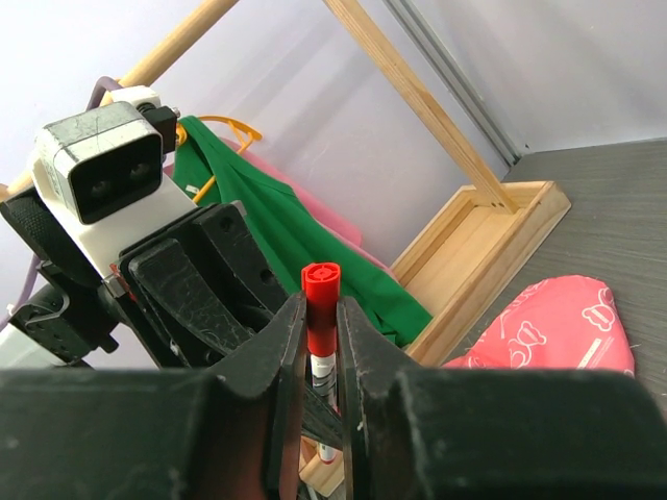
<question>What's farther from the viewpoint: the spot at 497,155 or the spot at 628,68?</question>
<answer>the spot at 497,155</answer>
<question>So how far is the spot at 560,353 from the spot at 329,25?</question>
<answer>approximately 67.3 cm</answer>
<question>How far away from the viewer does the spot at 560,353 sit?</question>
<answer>approximately 42.2 cm</answer>
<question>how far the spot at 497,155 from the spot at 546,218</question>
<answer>approximately 33.8 cm</answer>
